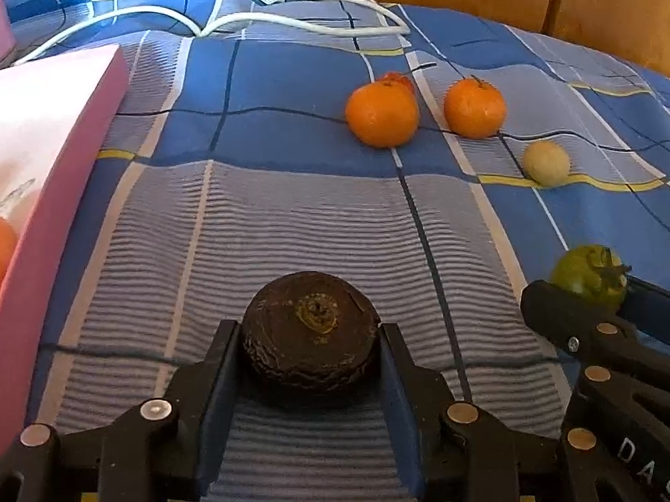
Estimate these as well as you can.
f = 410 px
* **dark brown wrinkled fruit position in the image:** (309, 339)
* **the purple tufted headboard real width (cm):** purple tufted headboard not visible
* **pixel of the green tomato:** (588, 278)
